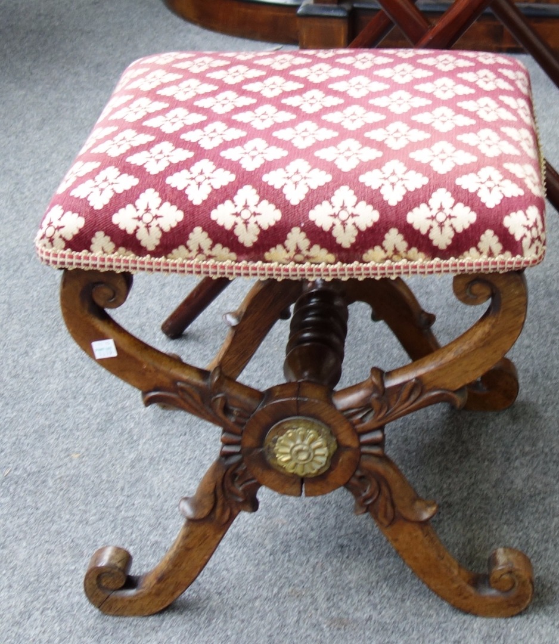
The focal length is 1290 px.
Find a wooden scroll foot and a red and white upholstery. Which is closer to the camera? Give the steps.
Wooden scroll foot: pixel (429, 550), depth ~ 143.2 cm
Red and white upholstery: pixel (306, 169), depth ~ 124.2 cm
Compare the depths: 124.2 < 143.2
Closer: red and white upholstery
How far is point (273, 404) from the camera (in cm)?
135.1
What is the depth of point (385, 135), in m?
1.29
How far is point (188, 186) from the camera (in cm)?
123.6
